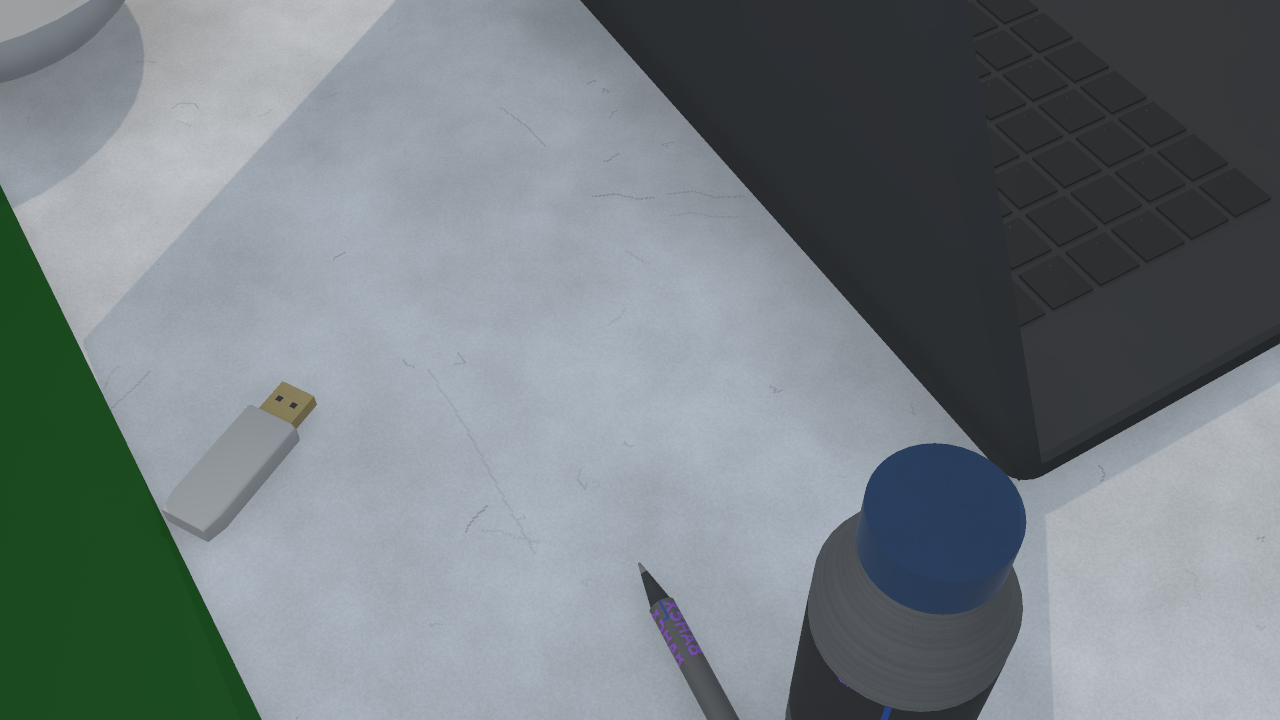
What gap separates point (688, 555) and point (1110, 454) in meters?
0.13

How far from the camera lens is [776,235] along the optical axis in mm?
429

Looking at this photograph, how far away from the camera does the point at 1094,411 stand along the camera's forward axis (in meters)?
0.37

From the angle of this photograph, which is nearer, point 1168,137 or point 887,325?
point 887,325

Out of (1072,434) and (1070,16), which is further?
(1070,16)

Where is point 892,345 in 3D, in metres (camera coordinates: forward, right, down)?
(0.395, 0.077, -0.004)

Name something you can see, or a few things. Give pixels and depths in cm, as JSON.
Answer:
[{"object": "plug", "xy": [238, 463], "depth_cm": 36.8}]

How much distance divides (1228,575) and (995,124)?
0.17 metres

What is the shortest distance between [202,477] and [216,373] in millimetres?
44

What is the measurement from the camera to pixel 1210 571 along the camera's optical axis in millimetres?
352

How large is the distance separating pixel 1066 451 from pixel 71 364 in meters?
0.30

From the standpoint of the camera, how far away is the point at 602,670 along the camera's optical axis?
337 millimetres

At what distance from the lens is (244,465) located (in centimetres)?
36.7

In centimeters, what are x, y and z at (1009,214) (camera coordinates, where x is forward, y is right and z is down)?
(41.7, 11.9, -4.7)

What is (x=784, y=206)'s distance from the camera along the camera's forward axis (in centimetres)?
40.7

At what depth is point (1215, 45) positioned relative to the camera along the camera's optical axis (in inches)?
18.39

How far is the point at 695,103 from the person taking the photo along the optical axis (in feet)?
1.41

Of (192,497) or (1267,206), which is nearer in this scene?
(192,497)
